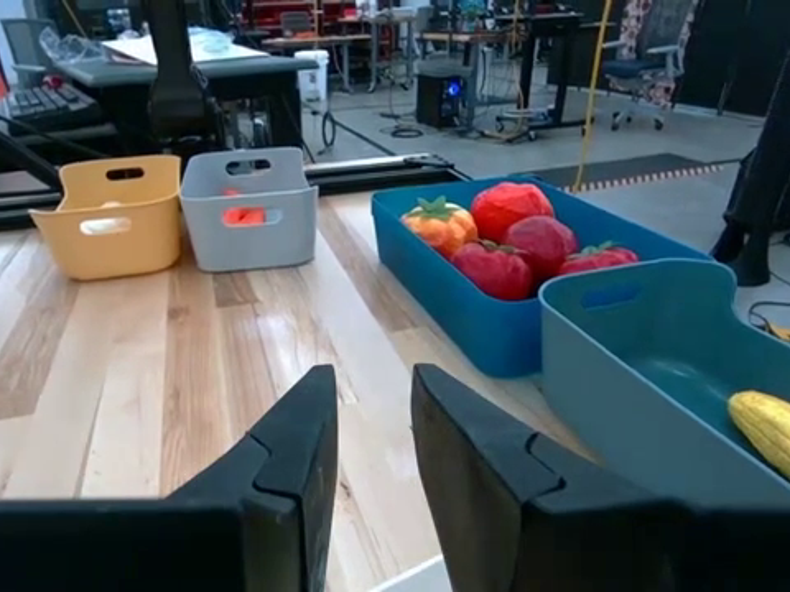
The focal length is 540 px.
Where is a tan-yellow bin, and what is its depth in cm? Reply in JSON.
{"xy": [111, 232], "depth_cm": 51.5}
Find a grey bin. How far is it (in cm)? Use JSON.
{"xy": [259, 232], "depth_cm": 53.1}
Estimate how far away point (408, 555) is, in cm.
25.9
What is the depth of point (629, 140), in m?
4.842
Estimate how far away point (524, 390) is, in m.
0.365
